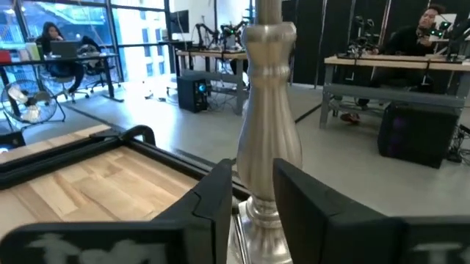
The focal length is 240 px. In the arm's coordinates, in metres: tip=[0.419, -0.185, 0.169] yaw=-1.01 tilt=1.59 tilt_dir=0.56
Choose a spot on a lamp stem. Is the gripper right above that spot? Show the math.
Lamp stem: pixel (268, 110)
Going straight down, the gripper lands: below the image
Error right in the image ≈ 0.017 m
Error up in the image ≈ 0.087 m
Image right, in the arm's axes = (cos(yaw), sin(yaw)) = (cos(-1.01), sin(-1.01)) = (0.532, -0.847)
Image up, in the arm's axes = (-sin(yaw), cos(yaw)) = (0.847, 0.532)
Move = error right × image right + error up × image up = 0.017 × (0.532, -0.847) + 0.087 × (0.847, 0.532) = (0.083, 0.032) m
Target = tip + move = (0.419, -0.185) + (0.083, 0.032) = (0.502, -0.153) m
Length of the move = √(0.083² + 0.032²) = 0.089 m
Lined up (within 0.02 m)? 0.089 ≥ 0.02, so no
